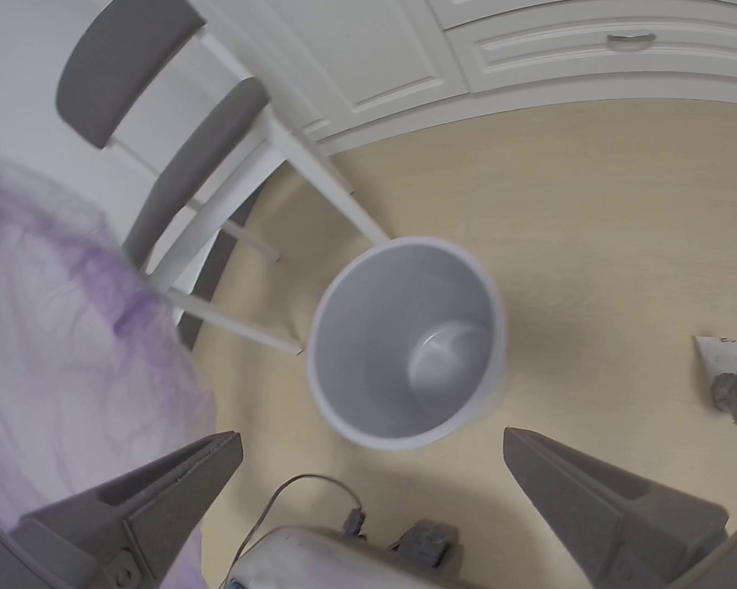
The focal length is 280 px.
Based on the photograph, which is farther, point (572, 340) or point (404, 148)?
point (404, 148)

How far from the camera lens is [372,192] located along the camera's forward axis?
79.0cm

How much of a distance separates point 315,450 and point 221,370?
0.492 meters

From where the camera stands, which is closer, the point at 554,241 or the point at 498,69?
the point at 554,241

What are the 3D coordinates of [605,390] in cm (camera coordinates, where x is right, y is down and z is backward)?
(34.1, 13.8, -32.6)

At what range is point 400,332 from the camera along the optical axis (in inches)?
18.57

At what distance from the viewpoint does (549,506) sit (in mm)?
59

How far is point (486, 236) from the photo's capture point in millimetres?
537

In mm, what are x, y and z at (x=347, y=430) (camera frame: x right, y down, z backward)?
(-20, 135, -268)

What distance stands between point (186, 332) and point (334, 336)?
95.4 cm

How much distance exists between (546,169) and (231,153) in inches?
23.28

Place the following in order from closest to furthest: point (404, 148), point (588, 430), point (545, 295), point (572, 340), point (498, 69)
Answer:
1. point (588, 430)
2. point (572, 340)
3. point (545, 295)
4. point (498, 69)
5. point (404, 148)

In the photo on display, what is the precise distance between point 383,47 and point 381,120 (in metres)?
0.250

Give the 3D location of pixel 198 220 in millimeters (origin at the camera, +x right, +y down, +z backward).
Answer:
(-247, -107, -371)

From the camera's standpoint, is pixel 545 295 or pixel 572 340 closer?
pixel 572 340

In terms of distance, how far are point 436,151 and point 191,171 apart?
62.5 centimetres

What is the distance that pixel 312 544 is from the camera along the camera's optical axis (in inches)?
9.57

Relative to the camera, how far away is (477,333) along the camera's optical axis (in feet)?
1.517

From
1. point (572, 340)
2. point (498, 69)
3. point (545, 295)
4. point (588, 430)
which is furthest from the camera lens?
point (498, 69)

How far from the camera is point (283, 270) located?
877 millimetres

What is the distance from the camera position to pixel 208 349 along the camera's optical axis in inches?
37.96

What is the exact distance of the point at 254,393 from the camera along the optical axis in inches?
28.76

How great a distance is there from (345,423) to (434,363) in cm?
26.3
